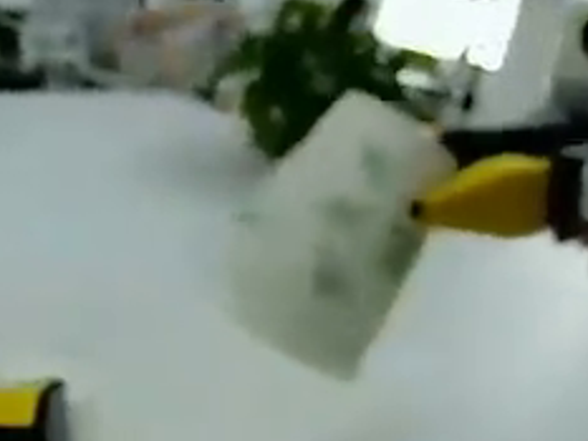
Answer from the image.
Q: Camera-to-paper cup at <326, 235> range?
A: 0.164 metres.
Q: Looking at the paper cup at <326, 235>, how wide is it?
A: 0.056 metres.
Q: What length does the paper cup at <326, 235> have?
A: 0.086 metres.
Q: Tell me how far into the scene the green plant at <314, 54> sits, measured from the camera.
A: 0.739 metres.
